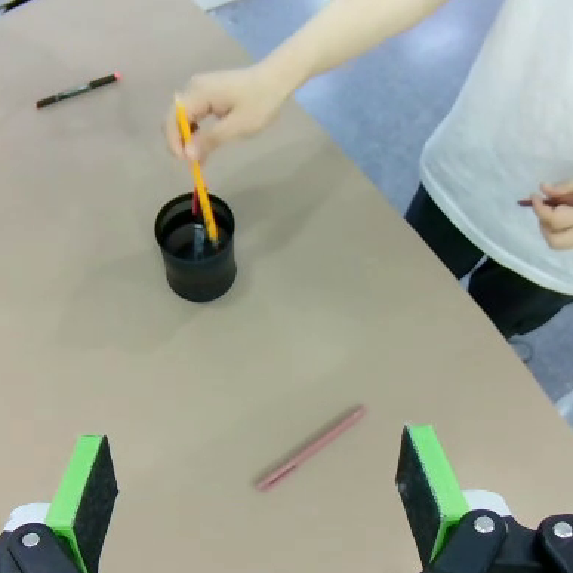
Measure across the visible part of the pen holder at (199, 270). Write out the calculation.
Actual size ≈ 9.5 cm
Edge pixels: (194, 215), (197, 301)
Size in pixels = √((197 − 194)² + (301 − 215)²) = 86 px
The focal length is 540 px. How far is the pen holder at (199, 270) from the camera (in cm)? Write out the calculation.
Depth = focal length × actual size / size in pixels = 540 × 9.5 / 86 = 59.7 cm
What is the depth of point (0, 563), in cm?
8.9
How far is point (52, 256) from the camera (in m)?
0.633
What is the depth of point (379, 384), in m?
0.567
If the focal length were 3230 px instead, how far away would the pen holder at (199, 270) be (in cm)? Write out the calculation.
Depth = focal length × actual size / size in pixels = 3230 × 9.5 / 86 = 356.8 cm
